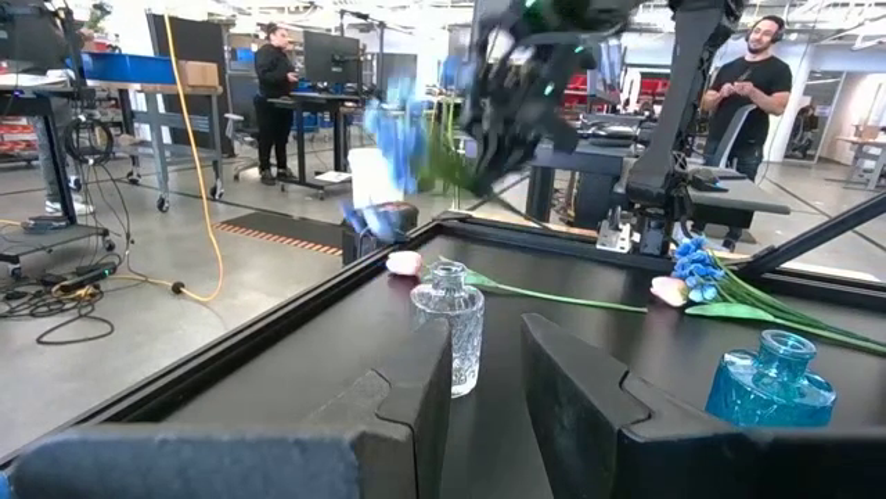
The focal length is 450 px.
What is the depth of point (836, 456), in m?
0.035
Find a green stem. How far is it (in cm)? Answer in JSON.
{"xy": [503, 286], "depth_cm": 59.3}
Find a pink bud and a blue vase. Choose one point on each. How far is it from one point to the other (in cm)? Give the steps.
Pink bud: at (404, 261), depth ≈ 60.8 cm
Blue vase: at (767, 394), depth ≈ 27.6 cm
Gap in the image plane ≈ 26.8 cm
Depth gap = 60.8 − 27.6 = 33.2 cm
Distance = √(gap in the image plane² + depth gap²) = √(26.8² + 33.2²) = 42.7 cm
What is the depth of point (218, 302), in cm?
226.4
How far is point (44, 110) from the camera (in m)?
2.498
